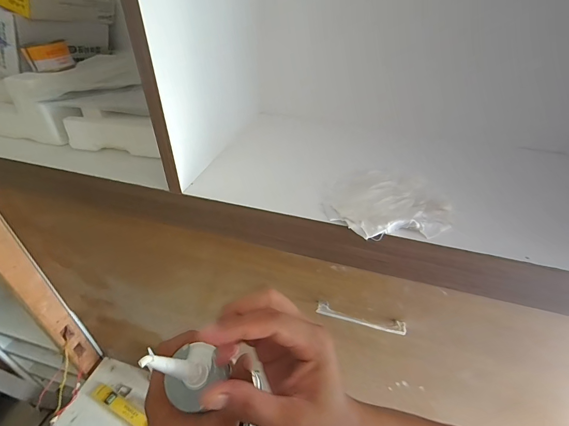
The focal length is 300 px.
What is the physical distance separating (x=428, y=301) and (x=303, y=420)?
47.5 cm

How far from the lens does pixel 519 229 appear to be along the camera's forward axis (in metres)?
0.550

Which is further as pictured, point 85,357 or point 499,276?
point 85,357

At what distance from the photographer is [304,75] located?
700 millimetres

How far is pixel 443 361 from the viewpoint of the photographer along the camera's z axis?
27.95 inches

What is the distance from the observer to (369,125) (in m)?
0.691

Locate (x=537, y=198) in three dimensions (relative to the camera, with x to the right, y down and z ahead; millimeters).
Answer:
(383, -22, 460)

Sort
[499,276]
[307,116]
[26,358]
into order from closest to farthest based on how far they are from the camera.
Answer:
[499,276] < [307,116] < [26,358]

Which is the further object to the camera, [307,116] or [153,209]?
[307,116]

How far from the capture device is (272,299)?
0.774ft

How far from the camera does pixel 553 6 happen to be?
262 millimetres

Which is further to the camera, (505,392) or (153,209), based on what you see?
(505,392)

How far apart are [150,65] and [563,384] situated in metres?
0.959

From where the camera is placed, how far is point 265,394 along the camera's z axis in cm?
20.5

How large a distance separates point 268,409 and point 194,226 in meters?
0.373

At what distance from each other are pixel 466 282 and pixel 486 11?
351 mm

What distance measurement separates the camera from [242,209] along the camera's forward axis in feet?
1.529

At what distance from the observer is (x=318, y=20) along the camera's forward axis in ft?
2.051

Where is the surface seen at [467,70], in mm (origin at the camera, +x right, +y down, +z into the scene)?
(258, -201, 428)

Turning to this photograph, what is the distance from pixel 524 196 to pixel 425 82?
0.808 feet

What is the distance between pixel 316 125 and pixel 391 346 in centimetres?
56.7

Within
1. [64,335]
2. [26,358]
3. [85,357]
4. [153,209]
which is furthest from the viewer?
[26,358]

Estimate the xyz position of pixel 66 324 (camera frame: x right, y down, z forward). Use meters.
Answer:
(-0.827, 0.423, 1.155)
